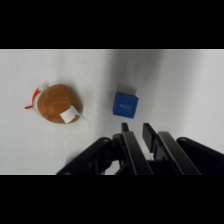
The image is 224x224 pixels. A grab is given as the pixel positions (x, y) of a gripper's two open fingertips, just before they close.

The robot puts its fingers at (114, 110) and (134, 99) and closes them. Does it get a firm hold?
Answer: No

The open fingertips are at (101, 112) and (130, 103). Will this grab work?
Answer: No

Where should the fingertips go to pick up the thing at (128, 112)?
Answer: [[110, 101], [138, 107]]

